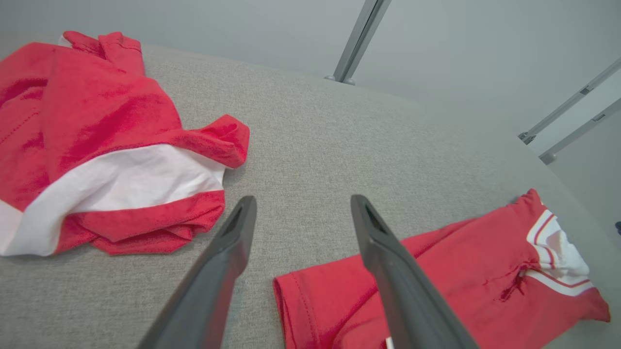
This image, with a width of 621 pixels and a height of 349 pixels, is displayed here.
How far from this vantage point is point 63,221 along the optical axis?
0.135 meters

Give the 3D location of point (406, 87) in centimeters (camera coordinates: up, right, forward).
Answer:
(28.7, 33.0, 81.8)

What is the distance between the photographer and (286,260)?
0.188m

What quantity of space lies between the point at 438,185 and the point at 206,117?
29.1 cm

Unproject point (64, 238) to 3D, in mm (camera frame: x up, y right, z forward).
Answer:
(-40, -148, 136)

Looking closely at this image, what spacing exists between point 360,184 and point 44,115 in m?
0.259

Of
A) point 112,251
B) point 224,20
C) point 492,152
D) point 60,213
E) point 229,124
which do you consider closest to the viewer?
point 60,213

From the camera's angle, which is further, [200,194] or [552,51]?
[552,51]

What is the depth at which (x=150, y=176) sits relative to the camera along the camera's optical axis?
139 mm

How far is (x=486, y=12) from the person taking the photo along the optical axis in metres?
0.648

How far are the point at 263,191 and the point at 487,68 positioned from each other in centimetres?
94.1

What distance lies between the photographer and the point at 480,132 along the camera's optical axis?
1.646ft

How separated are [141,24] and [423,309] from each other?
0.714 metres

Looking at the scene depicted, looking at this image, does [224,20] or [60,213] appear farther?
[224,20]

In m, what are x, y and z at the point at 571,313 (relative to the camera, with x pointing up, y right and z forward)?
(-0.161, 0.295, 0.251)

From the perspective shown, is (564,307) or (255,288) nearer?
(255,288)

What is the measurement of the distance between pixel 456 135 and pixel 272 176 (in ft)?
1.227

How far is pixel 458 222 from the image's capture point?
0.267 m

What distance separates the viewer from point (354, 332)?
0.156 m

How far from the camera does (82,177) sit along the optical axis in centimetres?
12.8

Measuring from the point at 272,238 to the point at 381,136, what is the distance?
0.715ft

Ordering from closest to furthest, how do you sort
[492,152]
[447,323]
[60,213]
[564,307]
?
[447,323]
[60,213]
[564,307]
[492,152]

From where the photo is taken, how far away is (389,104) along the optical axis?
0.432 metres
